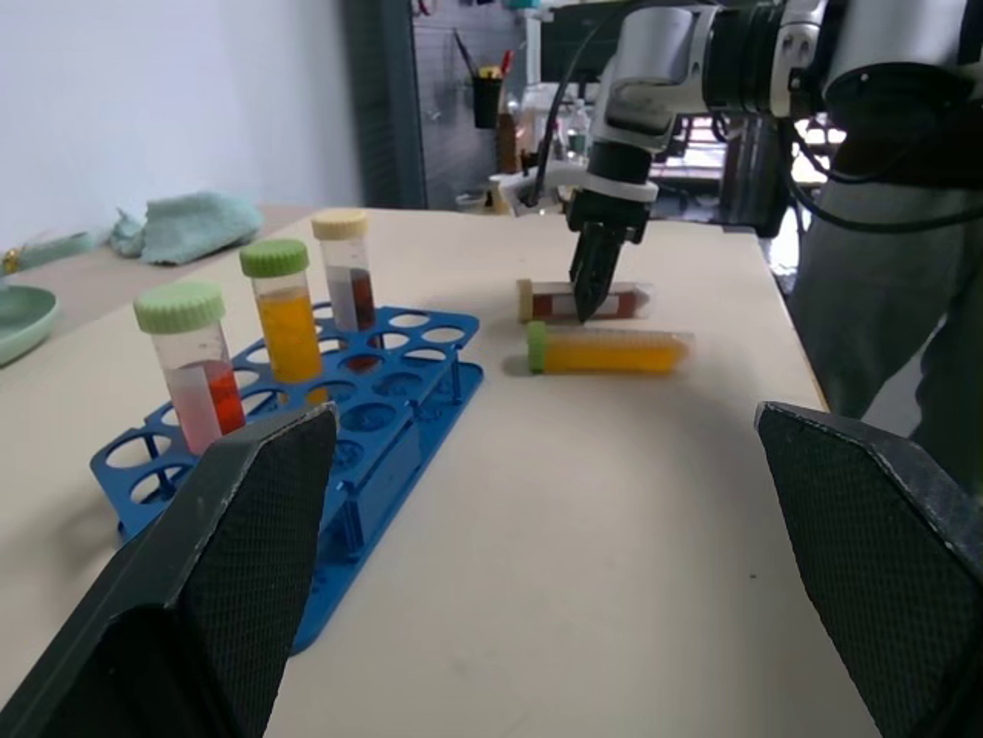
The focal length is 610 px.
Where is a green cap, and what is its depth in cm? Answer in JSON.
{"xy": [182, 306], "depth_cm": 24.8}
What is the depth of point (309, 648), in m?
0.24
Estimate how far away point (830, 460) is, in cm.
8.0
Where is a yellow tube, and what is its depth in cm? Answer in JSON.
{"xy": [558, 349], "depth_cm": 42.8}
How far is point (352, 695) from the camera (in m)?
0.22
